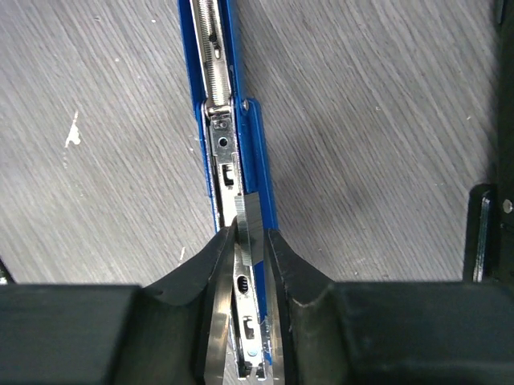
**Question:** How far apart are the jaw tips and the blue stapler at pixel (x=233, y=142)? Tell me briefly.
**Answer:** The blue stapler at pixel (x=233, y=142) is located 4 centimetres from the end effector's fingertips.

